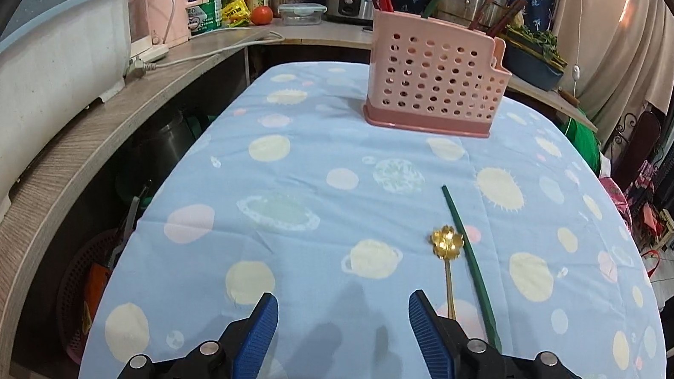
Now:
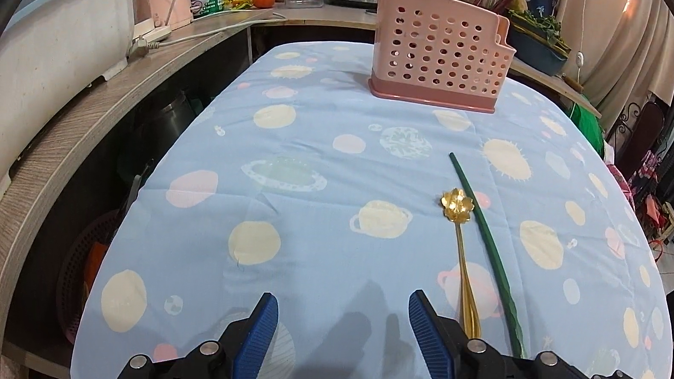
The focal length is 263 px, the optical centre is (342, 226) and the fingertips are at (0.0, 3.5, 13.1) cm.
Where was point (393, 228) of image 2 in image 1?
[383, 268]
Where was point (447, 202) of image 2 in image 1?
[437, 239]
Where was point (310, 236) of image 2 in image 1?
[303, 276]
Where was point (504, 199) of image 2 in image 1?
[495, 232]
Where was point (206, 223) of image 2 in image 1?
[204, 260]
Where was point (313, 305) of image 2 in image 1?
[306, 343]
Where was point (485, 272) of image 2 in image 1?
[473, 309]
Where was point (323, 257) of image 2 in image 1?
[315, 297]
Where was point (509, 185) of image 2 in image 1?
[501, 216]
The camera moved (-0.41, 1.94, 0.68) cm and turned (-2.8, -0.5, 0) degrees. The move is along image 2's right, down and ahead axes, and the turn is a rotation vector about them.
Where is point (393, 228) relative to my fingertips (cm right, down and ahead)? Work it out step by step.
Match in image 1: (383, 268)
Lens distortion: small
Without the rotation = (383, 268) rotated by (2.8, 0.5, 0) degrees = (385, 255)
Parallax in y = 255 - 228 = 27 px
Pixels from centre = 255 - 226 = 29 px
Depth = (focal length * move down - pixels from centre * move ahead) / parallax = (263 * 1.94 - 29 * 0.68) / 27 = (510.22 - 19.72) / 27 = 490.5 / 27 = 18.2 cm
Right of the camera = (x - centre x) * depth / focal length = (393 - 342) * 18.2 / 263 = 3.5 cm
Down from the camera = (y - centre y) * depth / focal length = (228 - 226) * 18.2 / 263 = 0.1 cm
Offset = (right, down, depth) - fingertips = (3.5, 0.1, 18.2) - (0.0, 3.5, 13.1) = (3.5, -3.4, 5.1) cm
Between the fingers? no
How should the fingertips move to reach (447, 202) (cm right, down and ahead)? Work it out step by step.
Match in image 1: (437, 239)
Lens distortion: too large to triangulate
Depth ~ 19.0 cm
Right of the camera ~ 8.1 cm
Down from the camera ~ -1.9 cm
Offset = (right, down, depth) - fingertips = (8.1, -1.9, 19.0) - (0.0, 3.5, 13.1) = (8.1, -5.4, 5.9) cm
Between the fingers? no
